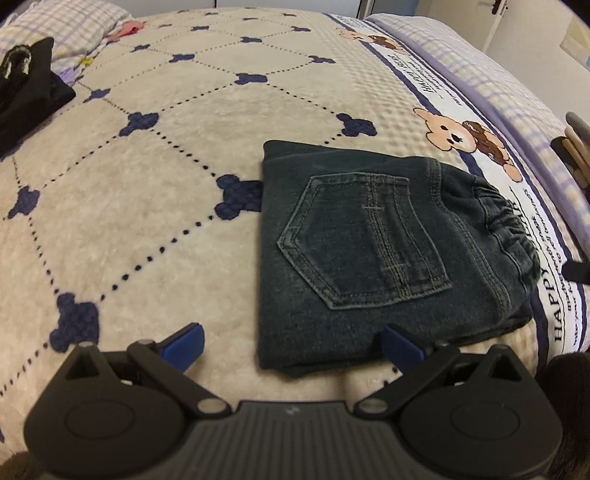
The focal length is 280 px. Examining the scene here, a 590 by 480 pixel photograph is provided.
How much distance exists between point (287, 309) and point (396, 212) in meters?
0.116

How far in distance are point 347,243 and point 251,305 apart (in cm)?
8.8

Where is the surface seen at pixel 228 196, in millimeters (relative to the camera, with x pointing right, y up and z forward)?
(-63, 63, 262)

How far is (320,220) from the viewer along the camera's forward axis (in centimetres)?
20.1

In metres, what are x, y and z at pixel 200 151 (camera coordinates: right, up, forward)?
(-0.106, 0.124, 0.287)

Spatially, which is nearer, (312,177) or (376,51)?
(312,177)

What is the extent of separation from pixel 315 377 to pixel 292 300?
64 millimetres

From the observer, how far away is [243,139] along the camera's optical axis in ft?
1.010

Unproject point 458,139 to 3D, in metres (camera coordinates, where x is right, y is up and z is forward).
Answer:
(0.294, 0.214, 0.390)

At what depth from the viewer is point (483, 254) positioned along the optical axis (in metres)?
0.177

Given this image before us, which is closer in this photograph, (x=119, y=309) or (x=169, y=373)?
(x=169, y=373)

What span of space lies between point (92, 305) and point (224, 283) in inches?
4.78

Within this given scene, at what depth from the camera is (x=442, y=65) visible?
1.997ft

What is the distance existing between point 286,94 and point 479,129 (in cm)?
40.3

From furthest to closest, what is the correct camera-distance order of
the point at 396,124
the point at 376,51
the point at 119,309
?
the point at 376,51 → the point at 396,124 → the point at 119,309

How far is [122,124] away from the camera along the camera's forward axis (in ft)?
1.016

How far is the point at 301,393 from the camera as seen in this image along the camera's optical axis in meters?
0.182

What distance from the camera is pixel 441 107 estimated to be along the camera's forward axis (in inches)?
17.96

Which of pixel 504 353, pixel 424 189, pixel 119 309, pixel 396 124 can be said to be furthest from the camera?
pixel 396 124

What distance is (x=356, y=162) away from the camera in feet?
0.752

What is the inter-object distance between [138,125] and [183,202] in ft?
0.588

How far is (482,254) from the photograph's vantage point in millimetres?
176

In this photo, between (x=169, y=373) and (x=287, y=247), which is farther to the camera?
(x=287, y=247)
